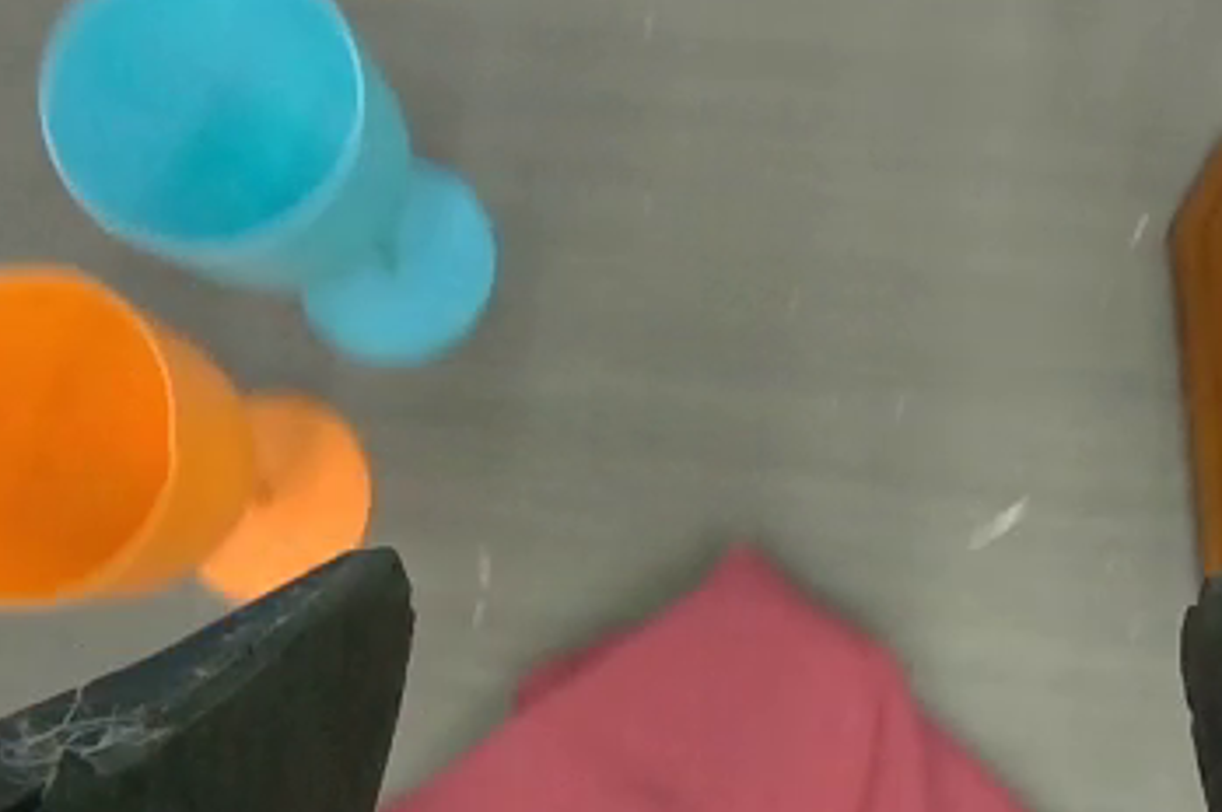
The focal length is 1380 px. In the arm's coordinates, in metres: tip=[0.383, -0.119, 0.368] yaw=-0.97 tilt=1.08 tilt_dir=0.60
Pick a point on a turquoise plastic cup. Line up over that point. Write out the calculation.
Turquoise plastic cup: at (225, 127)
Spot straight below the gripper: (791, 667)
Error right in the picture ~ -0.165 m
Error up in the picture ~ 0.150 m
Picture right, in the arm's axes = (cos(yaw), sin(yaw)) = (cos(-0.97), sin(-0.97)) = (0.565, -0.825)
Picture up, in the arm's axes = (-sin(yaw), cos(yaw)) = (0.825, 0.565)
Move = error right * picture right + error up * picture up = -0.165 * (0.565, -0.825) + 0.150 * (0.825, 0.565) = (0.031, 0.221) m
New position = tip + move = (0.383, -0.119) + (0.031, 0.221) = (0.414, 0.102) m
Length of the move = sqrt(0.031**2 + 0.221**2) = 0.223 m
Already lined up (within 0.02 m)? 0.223 >= 0.02, so no
